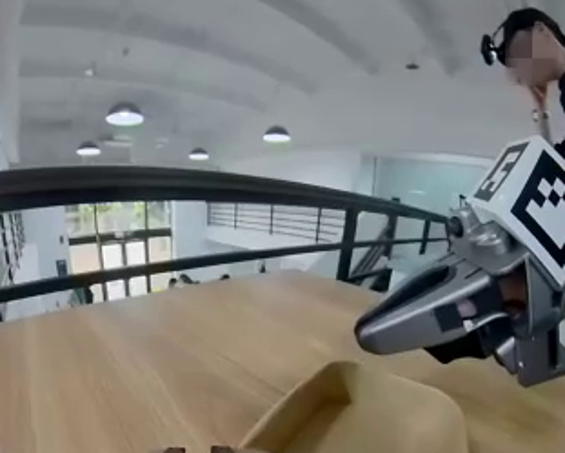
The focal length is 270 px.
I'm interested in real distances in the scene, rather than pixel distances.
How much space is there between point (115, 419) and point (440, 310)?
0.276m

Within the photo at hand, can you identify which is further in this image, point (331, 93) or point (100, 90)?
point (331, 93)

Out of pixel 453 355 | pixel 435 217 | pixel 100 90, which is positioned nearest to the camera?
pixel 453 355

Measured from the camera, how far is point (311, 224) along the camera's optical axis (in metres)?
7.011

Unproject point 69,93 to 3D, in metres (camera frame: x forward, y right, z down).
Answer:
(4.420, -3.856, -2.926)

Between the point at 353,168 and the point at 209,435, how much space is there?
6552mm

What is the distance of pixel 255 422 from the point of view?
202mm

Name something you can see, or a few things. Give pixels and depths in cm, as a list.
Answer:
- black metal railing [135, 179]: 56.7 cm

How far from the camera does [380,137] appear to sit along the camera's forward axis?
5960 mm

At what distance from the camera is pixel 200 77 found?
5.303m

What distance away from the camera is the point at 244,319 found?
16.80 inches

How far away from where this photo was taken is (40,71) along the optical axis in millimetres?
3499

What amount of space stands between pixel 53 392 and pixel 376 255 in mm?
5286

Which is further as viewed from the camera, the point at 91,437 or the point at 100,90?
the point at 100,90

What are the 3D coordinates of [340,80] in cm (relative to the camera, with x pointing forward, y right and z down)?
(599.7, 129.3, -306.3)

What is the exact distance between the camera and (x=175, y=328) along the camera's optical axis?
362 mm

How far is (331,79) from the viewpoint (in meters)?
5.915

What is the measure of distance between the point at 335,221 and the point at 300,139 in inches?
83.19
